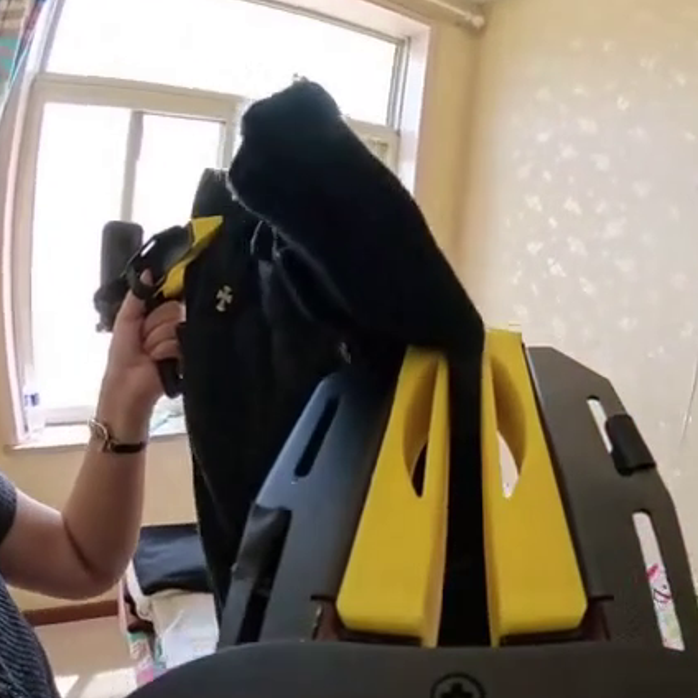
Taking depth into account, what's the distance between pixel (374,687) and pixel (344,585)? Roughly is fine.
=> About 2 centimeters, straight-line.
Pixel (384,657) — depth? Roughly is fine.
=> Looks like 5 centimeters.
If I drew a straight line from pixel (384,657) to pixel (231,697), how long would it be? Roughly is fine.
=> Around 2 centimeters, point to point.
